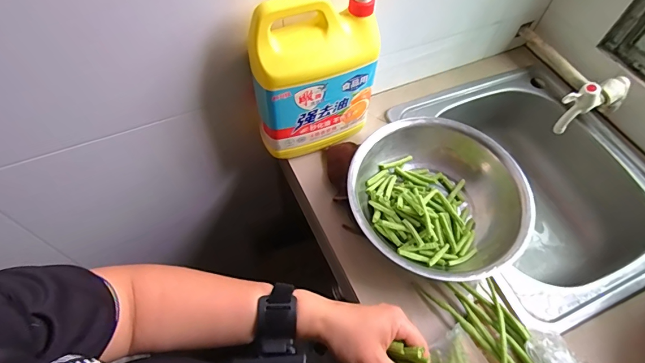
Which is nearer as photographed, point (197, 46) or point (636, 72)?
point (197, 46)

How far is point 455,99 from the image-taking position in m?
0.744

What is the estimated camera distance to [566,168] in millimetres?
760

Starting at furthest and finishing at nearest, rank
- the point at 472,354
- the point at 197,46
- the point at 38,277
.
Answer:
the point at 197,46
the point at 472,354
the point at 38,277

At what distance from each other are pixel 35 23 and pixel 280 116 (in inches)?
12.61

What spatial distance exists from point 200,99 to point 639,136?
771 millimetres

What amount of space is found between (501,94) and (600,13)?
285 mm

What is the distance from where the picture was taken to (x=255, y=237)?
974 millimetres

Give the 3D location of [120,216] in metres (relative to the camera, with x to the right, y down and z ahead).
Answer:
(-0.364, 0.062, 0.704)

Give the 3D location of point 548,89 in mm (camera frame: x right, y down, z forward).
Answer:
(468, -191, 767)

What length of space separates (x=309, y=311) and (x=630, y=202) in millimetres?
665

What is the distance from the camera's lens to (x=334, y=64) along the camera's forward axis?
19.31 inches

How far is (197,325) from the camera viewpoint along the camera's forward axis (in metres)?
0.350

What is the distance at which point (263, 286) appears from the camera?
379 mm

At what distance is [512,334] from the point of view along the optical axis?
48.8 cm

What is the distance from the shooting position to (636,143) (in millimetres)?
685

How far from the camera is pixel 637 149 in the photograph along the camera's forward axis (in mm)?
689

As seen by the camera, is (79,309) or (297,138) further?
(297,138)

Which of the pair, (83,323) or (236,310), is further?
(236,310)

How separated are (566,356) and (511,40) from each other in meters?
0.648

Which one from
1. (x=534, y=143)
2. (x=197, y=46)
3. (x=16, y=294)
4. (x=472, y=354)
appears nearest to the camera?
(x=16, y=294)

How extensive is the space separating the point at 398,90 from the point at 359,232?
1.071 ft

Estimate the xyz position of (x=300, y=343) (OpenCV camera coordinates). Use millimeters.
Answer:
(-66, 495, 1199)
